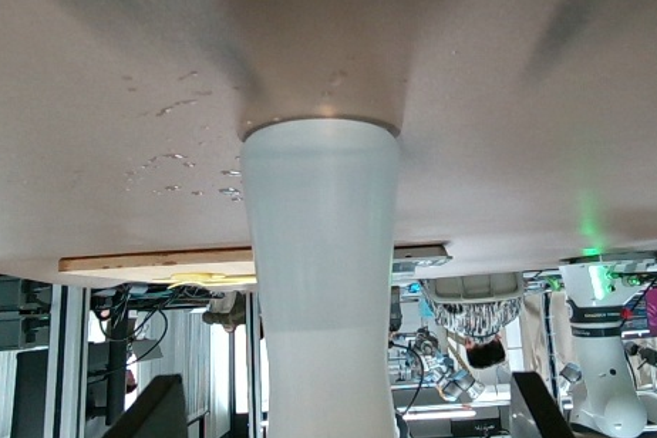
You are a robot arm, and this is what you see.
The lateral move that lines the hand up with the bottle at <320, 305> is 0.6 inches left.
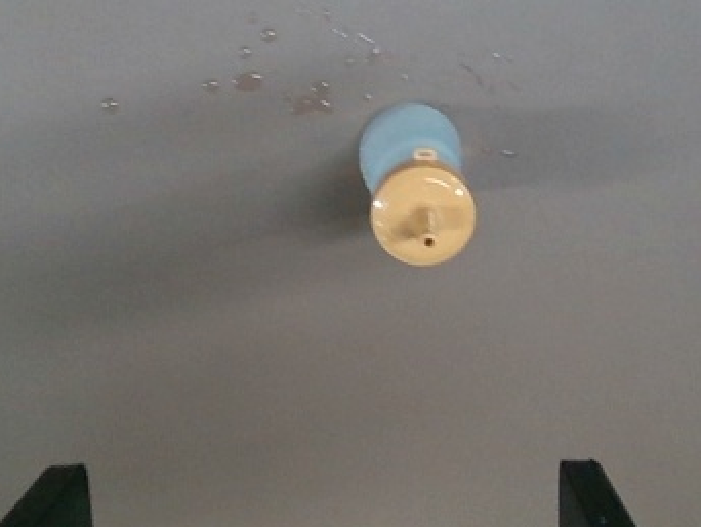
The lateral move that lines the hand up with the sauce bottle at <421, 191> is 1.3 inches right.
